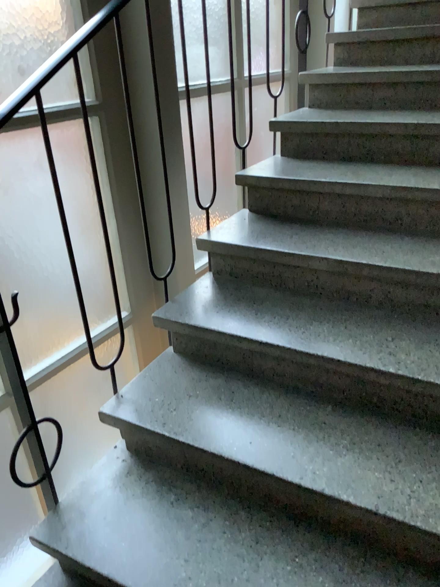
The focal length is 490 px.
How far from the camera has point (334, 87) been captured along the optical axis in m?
2.26

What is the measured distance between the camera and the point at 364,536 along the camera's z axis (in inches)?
46.0

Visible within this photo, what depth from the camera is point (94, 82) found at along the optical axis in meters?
1.79

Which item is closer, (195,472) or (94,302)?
(195,472)

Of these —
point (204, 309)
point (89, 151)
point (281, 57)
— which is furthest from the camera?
point (281, 57)

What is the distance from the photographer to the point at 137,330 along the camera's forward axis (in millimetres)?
2287

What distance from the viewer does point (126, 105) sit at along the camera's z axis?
1.83m

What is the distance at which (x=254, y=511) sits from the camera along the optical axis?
1259mm

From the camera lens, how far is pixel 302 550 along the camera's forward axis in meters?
1.16

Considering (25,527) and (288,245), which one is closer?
(288,245)

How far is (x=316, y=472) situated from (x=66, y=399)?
1.16m

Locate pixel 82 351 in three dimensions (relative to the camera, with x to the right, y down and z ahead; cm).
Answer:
(-53, 25, 190)

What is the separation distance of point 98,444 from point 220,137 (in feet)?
5.22

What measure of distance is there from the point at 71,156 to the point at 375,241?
1117mm

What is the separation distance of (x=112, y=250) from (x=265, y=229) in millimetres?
632

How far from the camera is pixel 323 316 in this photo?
1534mm

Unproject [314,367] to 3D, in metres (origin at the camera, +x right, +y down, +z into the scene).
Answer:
(0.27, 0.23, 1.37)

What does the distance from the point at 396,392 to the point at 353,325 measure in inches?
9.9

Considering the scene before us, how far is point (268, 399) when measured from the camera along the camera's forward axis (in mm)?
1431

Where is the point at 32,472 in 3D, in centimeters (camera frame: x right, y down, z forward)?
(-56, 56, 147)

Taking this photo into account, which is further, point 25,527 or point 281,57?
point 281,57

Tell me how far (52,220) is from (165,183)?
0.42 metres

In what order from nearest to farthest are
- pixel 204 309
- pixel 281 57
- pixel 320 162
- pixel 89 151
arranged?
pixel 89 151 < pixel 204 309 < pixel 320 162 < pixel 281 57
